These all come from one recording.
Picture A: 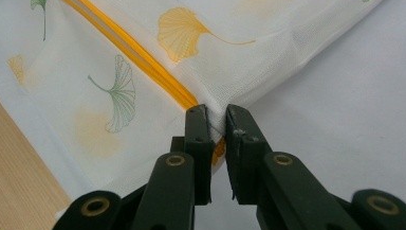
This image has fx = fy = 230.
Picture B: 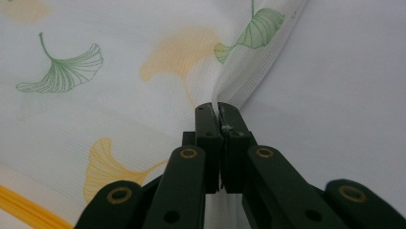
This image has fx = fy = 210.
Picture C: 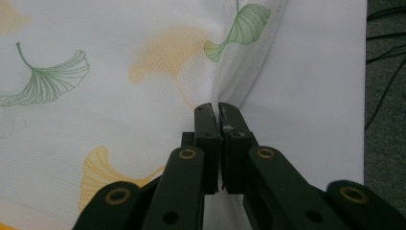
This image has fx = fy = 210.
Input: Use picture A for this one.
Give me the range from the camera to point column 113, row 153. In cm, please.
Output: 17.1
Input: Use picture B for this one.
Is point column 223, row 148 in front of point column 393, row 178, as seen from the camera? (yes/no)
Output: Yes
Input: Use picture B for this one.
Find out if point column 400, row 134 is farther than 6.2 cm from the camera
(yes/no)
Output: Yes
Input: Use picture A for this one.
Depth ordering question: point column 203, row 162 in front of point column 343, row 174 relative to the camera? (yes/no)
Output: Yes
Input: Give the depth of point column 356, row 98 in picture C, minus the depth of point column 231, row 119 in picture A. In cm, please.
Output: 2.6
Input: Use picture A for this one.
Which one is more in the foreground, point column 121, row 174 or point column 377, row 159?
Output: point column 377, row 159
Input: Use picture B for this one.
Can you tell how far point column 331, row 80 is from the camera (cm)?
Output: 13.7
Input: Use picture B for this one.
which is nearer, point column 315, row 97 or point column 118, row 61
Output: point column 315, row 97
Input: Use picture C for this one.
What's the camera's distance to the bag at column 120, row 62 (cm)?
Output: 13.3
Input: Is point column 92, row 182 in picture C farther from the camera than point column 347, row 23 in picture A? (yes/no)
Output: No
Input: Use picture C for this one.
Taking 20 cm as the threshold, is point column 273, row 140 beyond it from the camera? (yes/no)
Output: No
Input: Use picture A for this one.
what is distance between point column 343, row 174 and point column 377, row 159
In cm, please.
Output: 2.1
